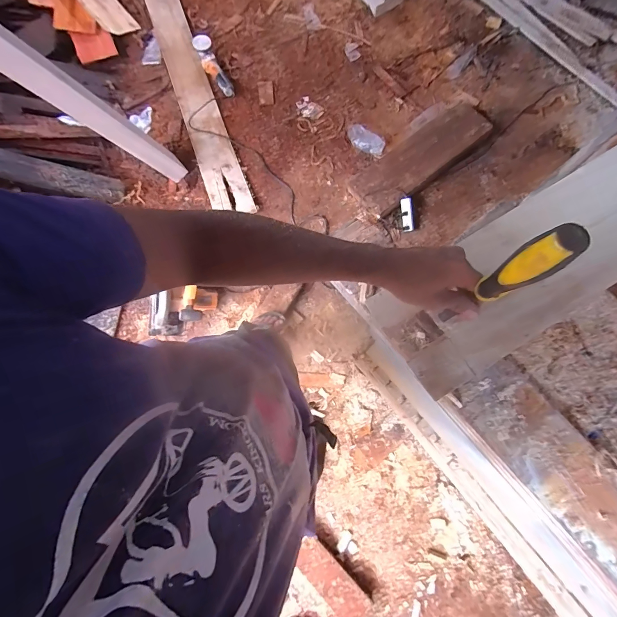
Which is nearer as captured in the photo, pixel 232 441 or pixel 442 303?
pixel 232 441

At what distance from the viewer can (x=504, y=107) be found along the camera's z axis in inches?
63.45

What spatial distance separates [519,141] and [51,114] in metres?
2.148

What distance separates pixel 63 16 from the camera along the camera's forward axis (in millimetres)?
1628

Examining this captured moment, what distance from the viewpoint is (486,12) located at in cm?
171.7

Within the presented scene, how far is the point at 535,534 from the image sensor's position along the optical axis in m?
0.540

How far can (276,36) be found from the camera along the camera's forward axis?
167.6 centimetres

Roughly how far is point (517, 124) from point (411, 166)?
69.0 cm

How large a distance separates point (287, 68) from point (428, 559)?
7.217ft

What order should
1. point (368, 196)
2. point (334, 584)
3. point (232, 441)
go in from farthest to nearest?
point (368, 196), point (334, 584), point (232, 441)

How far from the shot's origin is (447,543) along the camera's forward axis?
1.127 meters

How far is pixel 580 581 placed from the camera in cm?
52.3

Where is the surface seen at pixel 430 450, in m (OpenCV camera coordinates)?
(0.451, 0.527, 1.193)

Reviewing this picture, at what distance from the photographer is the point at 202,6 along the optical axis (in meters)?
1.734

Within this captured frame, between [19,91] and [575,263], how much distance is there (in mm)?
2061

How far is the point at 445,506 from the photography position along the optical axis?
1.151 m

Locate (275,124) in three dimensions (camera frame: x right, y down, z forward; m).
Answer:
(-0.158, -0.894, 1.564)

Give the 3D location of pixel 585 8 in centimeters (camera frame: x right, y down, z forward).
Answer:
(147.6, -159.9, 171.9)

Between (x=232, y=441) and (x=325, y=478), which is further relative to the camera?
(x=325, y=478)

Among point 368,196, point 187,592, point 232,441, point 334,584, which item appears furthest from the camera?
point 368,196

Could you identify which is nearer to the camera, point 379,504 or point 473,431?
point 473,431

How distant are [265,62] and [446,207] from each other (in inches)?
46.15

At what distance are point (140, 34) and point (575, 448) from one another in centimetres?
239.0
